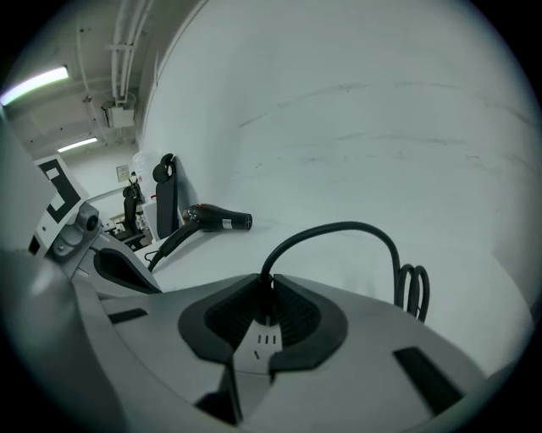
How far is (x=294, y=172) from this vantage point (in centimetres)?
29.7

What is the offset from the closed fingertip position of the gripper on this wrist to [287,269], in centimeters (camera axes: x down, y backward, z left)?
(3.8, -9.4, -3.6)

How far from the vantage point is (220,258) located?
248 millimetres

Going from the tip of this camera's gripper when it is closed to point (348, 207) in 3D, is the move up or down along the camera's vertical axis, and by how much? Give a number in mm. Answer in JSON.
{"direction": "up", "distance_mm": 67}

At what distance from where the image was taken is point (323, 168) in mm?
255

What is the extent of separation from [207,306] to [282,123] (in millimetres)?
348

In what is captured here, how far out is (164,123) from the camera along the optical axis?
767mm

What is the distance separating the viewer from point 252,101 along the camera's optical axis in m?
0.288

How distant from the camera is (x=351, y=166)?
218 millimetres

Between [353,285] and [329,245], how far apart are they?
102 mm

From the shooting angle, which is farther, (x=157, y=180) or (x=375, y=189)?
(x=157, y=180)

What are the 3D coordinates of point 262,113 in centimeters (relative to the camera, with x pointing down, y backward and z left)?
(-26.7, -28.8, 2.0)

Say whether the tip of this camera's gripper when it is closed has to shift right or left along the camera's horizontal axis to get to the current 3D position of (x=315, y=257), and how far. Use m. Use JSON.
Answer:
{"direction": "right", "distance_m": 0.089}

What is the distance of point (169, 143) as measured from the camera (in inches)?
30.22

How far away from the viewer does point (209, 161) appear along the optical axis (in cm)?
49.5

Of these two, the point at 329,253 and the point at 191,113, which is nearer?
the point at 329,253

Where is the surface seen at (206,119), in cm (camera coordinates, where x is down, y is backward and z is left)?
(-39.2, -42.6, 26.2)

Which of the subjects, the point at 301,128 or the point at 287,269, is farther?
the point at 301,128

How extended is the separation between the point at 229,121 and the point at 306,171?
1.039 ft

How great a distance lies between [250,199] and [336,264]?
31.6 centimetres

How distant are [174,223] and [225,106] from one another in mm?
709

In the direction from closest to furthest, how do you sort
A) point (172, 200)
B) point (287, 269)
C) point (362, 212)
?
1. point (287, 269)
2. point (362, 212)
3. point (172, 200)

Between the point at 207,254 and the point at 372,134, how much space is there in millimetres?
416

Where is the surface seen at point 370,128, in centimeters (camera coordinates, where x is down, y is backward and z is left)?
(-15.7, -17.3, -18.5)

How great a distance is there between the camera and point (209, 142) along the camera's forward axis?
0.456 meters

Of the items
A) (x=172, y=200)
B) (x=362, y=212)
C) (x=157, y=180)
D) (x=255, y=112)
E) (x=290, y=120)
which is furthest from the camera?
(x=157, y=180)

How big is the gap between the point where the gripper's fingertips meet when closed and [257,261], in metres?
0.126
